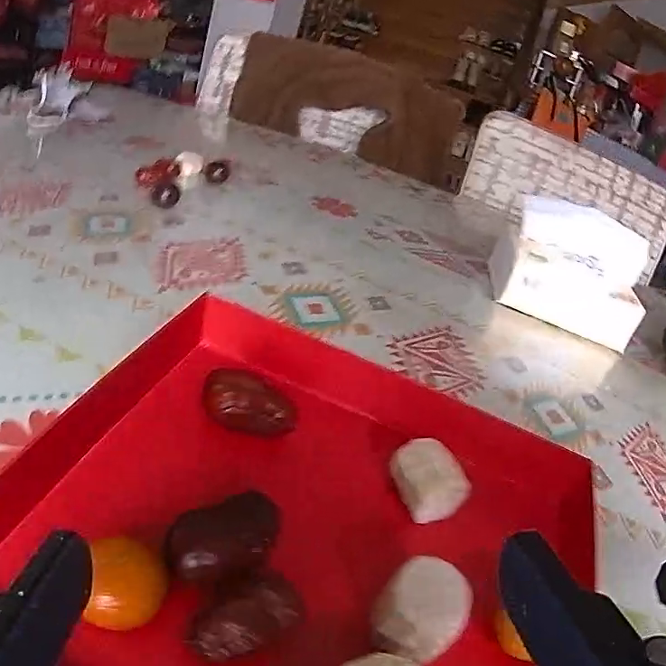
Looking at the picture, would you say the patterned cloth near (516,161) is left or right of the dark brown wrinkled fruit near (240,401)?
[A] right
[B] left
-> A
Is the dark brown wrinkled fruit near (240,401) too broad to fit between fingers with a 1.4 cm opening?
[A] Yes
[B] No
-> A
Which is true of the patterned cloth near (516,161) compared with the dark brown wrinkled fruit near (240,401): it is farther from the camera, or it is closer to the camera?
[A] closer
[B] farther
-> B
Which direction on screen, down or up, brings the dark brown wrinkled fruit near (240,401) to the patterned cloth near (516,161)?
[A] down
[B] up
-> B
